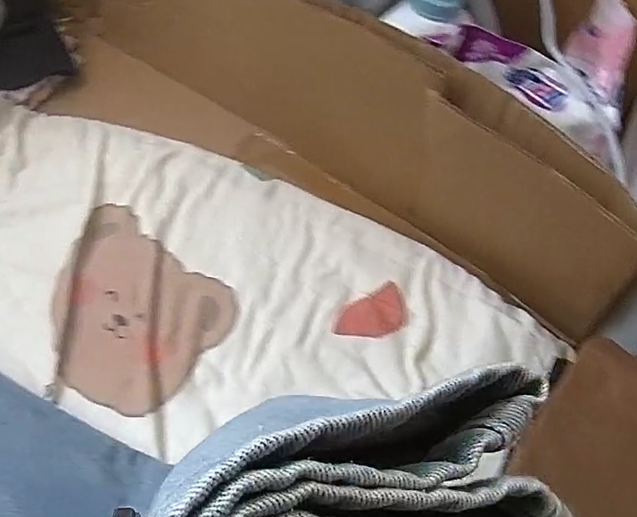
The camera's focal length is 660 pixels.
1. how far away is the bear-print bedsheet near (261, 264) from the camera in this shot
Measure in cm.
70 centimetres.
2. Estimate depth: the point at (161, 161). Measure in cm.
76 centimetres.
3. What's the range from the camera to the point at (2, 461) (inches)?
22 inches.
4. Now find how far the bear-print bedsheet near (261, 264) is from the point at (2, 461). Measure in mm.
334 millimetres.
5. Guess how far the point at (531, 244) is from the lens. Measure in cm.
62 centimetres.
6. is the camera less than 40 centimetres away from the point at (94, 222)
No.
